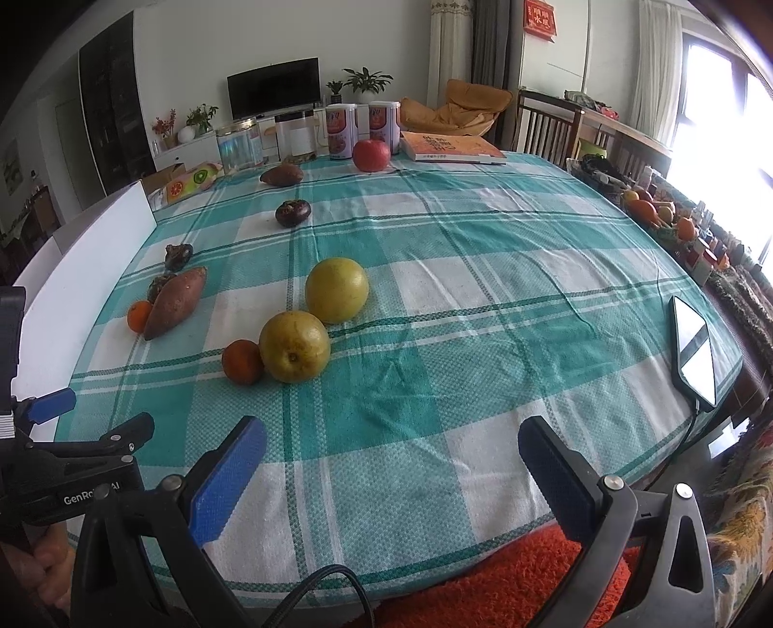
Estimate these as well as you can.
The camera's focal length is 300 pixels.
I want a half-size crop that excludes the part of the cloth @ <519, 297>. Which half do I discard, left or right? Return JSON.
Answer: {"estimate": "right"}
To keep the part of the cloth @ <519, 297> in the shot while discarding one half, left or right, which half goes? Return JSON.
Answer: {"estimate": "left"}
